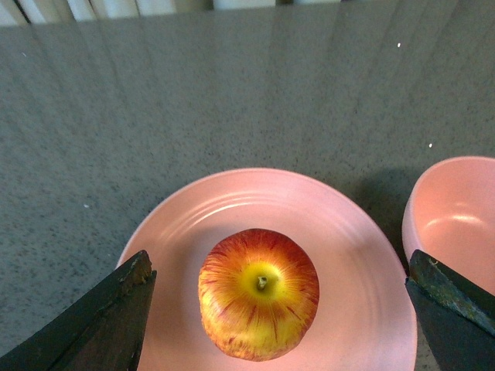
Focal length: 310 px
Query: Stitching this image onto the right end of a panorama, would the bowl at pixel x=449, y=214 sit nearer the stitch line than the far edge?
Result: No.
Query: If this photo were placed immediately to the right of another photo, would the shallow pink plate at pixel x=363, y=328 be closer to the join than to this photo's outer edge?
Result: No.
